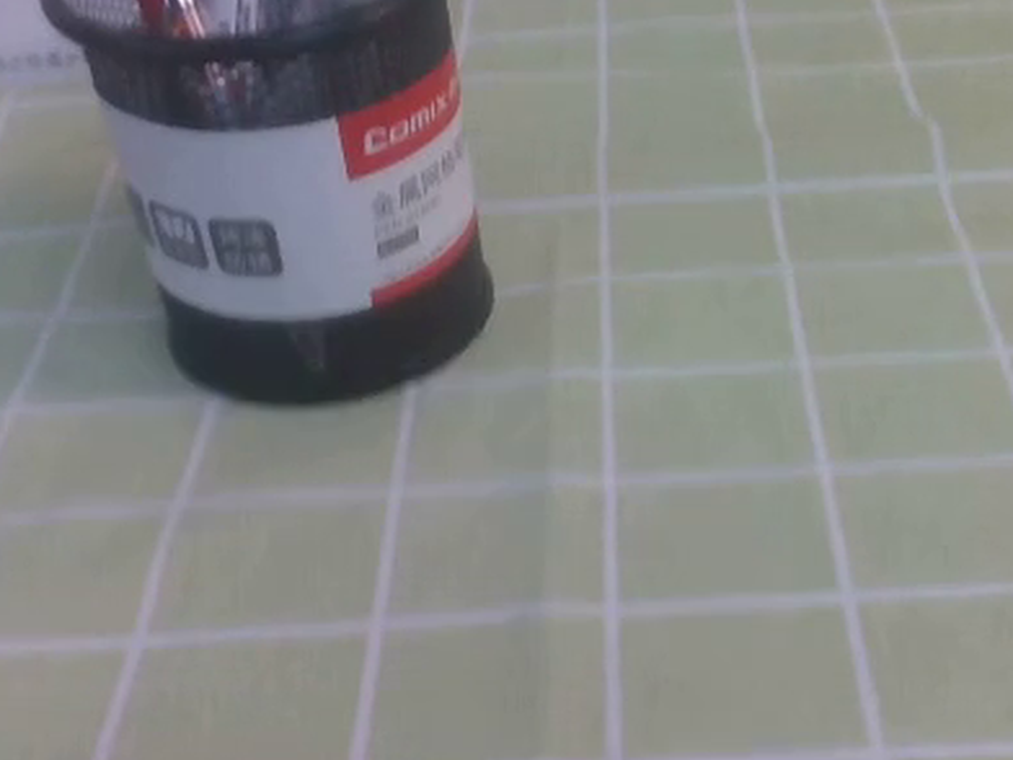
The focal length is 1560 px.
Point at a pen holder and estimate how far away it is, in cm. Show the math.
Pixel: (293, 161)
Opposite edges: (124, 174), (461, 140)
Apparent size = sqrt((461 - 124)**2 + (174 - 140)**2) = 339 px
Real size ~ 7.3 cm
Distance = focal length * real size / apparent size = 1560 * 7.3 / 339 = 33.6 cm
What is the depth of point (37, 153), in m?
0.475
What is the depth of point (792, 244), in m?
0.414
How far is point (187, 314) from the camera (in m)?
0.357
